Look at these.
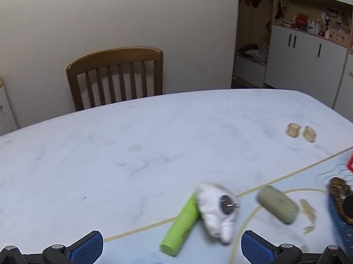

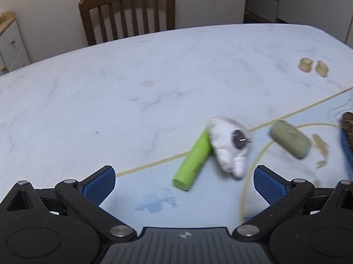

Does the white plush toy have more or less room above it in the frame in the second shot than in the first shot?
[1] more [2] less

2

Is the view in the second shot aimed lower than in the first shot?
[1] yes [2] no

1

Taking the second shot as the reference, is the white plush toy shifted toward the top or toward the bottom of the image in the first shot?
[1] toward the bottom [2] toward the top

1

